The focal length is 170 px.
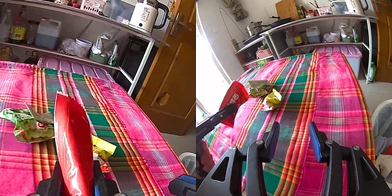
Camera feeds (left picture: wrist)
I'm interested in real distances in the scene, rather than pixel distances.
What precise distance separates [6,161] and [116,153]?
6.33 inches

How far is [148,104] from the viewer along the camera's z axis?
50.39 inches

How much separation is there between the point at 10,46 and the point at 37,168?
120.0cm

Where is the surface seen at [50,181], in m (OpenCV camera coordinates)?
(-0.027, 0.048, 0.085)

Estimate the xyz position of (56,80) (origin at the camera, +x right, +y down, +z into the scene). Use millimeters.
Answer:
(-103, -44, 404)

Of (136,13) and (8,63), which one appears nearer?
(8,63)

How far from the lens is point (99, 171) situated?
101 millimetres

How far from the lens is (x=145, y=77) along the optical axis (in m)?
1.188

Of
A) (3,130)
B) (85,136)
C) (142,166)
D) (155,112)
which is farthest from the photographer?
(155,112)

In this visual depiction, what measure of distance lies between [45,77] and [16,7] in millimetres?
907

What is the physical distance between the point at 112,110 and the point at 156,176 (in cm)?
17.3

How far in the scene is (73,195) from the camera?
3.21 inches

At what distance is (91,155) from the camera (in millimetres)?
104

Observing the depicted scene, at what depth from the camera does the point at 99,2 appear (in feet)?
3.108

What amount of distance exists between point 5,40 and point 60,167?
3.948ft

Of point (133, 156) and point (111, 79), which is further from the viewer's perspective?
point (111, 79)

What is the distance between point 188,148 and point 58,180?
173.5cm

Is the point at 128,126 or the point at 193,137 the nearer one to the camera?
the point at 128,126

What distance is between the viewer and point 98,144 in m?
0.209

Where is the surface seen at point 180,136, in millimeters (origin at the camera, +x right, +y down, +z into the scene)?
(915, 379, 1623)

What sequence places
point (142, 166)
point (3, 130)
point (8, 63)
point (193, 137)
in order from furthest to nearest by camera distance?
point (193, 137), point (8, 63), point (142, 166), point (3, 130)

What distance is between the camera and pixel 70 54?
3.839ft

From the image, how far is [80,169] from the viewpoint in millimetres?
90
